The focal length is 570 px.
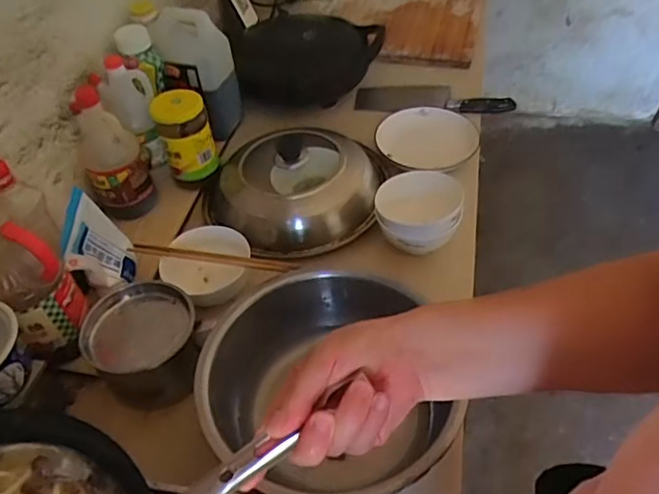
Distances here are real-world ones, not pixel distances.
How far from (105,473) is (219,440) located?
4.61 inches

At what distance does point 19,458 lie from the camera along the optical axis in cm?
47.2

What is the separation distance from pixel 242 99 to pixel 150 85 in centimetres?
20.1

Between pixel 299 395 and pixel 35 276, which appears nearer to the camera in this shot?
pixel 299 395

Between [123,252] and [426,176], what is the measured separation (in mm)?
457

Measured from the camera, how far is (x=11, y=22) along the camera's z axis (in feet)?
2.39

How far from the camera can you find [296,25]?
4.069 feet

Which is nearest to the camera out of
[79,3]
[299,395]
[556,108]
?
[299,395]

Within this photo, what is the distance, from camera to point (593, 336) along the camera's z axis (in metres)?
0.37

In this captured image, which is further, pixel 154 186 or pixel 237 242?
pixel 154 186

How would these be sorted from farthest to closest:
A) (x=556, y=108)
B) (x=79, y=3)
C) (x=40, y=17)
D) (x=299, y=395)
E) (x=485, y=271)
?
(x=556, y=108) → (x=485, y=271) → (x=79, y=3) → (x=40, y=17) → (x=299, y=395)

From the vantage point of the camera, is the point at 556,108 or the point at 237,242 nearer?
the point at 237,242

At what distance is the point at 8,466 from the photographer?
0.47m

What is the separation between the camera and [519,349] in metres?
0.37

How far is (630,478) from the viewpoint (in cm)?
24.4

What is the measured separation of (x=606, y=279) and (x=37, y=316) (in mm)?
614

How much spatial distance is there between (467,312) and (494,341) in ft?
0.08

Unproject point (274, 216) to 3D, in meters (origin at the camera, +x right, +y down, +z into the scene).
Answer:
(-0.083, -0.047, 0.865)

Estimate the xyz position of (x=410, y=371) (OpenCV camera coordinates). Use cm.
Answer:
(5.3, 8.1, 37.2)

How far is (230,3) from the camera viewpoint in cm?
133.8

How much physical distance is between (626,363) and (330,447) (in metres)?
0.20

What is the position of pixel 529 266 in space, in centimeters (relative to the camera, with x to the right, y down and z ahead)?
(64.2, 6.1, 183.9)

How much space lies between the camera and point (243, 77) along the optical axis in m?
1.05
